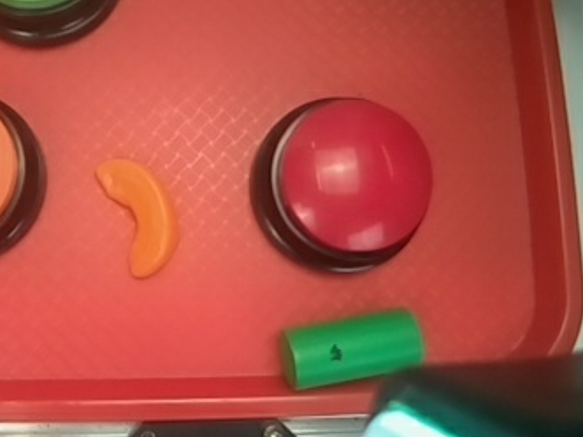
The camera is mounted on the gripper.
how far between the green plastic cylinder at (350, 348) and the orange slice-shaped toy at (141, 216)
Answer:
0.118 meters.
how far between the surface at (355, 190) and the red textured plastic tray at (208, 51)
Answer:
0.109 meters.
how far between the surface at (557, 144) and the surface at (534, 41)
Answer:
0.058 meters.
how far between the surface at (250, 25) and the surface at (143, 237)
Answer:
0.128 meters.
how far between the surface at (525, 165) and the surface at (236, 378)
Answer:
0.191 meters.
Estimate how far from the lens the green plastic cylinder at (350, 348) is.
Answer:
0.274 meters.
distance camera the red textured plastic tray at (208, 51)
Answer:
0.309 meters.
Between the orange slice-shaped toy at (141, 216) and the surface at (534, 41), what's closest to the camera?
Answer:
The orange slice-shaped toy at (141, 216).
